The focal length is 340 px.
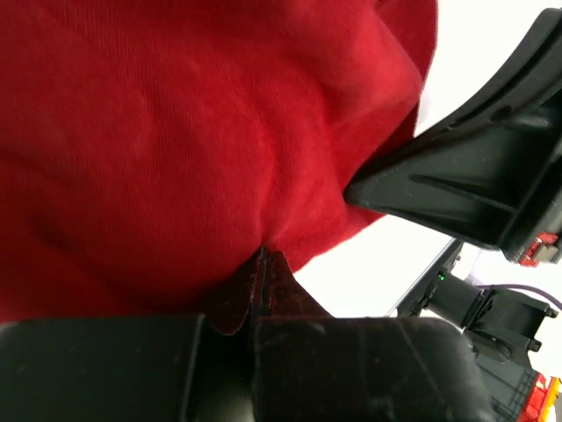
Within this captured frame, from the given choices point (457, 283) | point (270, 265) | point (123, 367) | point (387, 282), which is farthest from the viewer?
point (457, 283)

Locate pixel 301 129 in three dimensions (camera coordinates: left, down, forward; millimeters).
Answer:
(-7, -31, 124)

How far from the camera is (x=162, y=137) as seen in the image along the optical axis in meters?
0.092

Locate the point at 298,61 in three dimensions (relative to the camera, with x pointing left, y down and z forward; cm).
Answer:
(-0.5, -4.9, 10.9)

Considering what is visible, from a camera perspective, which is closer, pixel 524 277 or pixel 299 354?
pixel 299 354

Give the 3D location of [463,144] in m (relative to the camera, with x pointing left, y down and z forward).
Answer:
(-0.080, -0.032, 0.153)

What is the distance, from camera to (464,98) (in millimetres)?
277

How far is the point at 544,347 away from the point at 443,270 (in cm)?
14.9

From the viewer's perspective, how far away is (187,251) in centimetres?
10.7

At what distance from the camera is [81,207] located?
8.7 cm

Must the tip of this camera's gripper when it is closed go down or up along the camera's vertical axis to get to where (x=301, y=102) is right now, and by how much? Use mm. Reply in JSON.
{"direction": "up", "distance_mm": 56}

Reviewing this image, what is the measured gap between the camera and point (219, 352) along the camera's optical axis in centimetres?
4.6

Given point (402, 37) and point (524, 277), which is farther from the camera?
point (524, 277)

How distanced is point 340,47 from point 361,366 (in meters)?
0.101

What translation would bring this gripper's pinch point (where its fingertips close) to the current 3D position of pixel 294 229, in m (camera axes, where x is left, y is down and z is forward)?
(-0.011, -0.011, 0.001)

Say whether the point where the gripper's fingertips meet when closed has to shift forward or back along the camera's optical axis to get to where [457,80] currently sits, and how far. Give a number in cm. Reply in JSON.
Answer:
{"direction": "forward", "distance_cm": 10.1}

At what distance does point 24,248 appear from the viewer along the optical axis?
8.6 centimetres

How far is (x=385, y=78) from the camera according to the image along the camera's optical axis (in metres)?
0.131

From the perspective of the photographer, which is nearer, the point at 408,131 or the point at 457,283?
the point at 408,131

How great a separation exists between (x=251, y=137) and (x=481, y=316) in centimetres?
44.0

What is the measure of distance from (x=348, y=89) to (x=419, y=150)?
5.8cm

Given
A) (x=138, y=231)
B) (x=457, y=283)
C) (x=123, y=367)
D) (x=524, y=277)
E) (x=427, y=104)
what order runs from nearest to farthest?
(x=123, y=367)
(x=138, y=231)
(x=427, y=104)
(x=457, y=283)
(x=524, y=277)

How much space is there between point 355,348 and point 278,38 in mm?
93

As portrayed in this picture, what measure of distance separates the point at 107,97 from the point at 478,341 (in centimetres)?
48.9

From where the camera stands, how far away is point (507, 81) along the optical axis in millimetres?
150

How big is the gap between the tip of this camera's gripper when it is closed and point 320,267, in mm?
76

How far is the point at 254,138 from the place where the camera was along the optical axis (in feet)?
0.368
